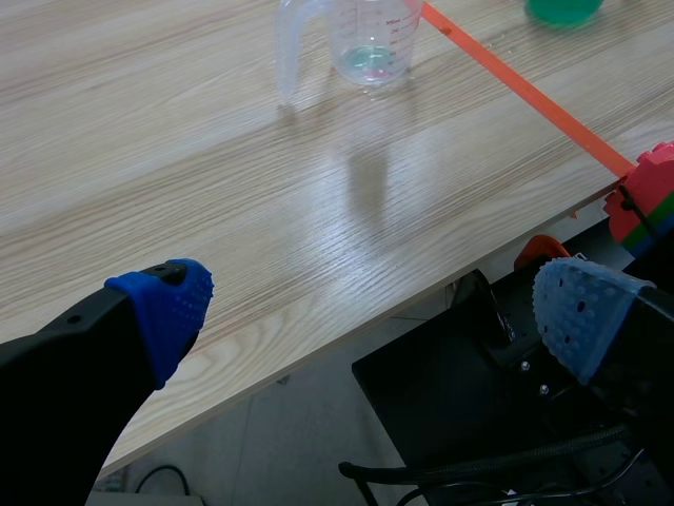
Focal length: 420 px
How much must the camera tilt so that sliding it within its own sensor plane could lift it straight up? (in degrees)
59
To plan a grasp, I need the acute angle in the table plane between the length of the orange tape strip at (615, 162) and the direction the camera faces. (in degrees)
26
